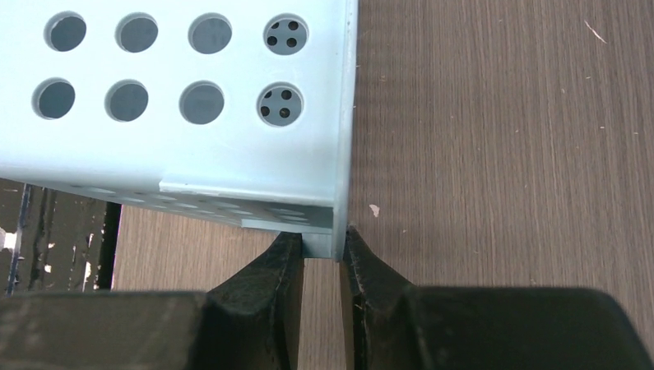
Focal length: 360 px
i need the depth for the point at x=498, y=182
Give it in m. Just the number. 0.274
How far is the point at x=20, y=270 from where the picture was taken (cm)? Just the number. 25.5
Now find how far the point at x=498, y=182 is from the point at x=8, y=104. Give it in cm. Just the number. 28.3
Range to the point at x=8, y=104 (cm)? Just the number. 8.4
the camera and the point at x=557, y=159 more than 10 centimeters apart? yes
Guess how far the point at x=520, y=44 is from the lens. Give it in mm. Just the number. 294
